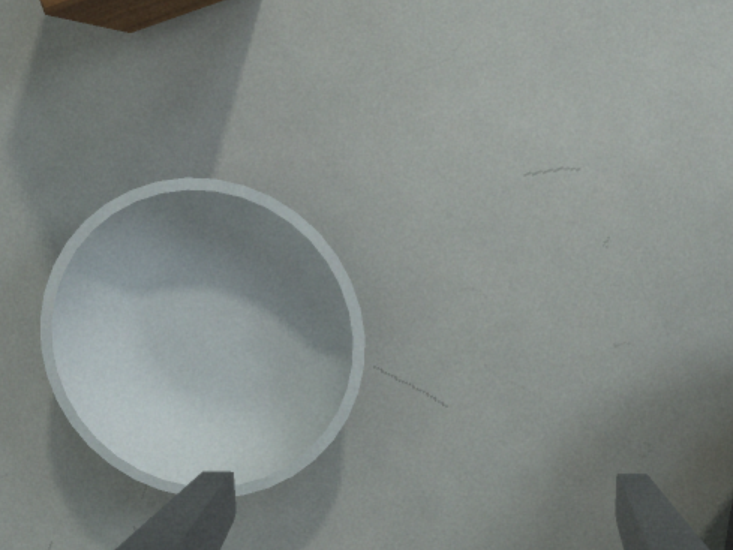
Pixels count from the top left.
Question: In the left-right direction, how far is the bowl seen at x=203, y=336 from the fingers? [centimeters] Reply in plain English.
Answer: I'd say 6.5 cm left.

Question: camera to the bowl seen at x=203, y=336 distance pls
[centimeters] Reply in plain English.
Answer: It's about 19.5 cm away.

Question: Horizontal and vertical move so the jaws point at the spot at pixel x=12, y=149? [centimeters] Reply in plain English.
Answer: Translate 11.7 cm left and 5.8 cm up.

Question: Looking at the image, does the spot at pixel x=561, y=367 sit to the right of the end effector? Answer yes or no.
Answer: yes

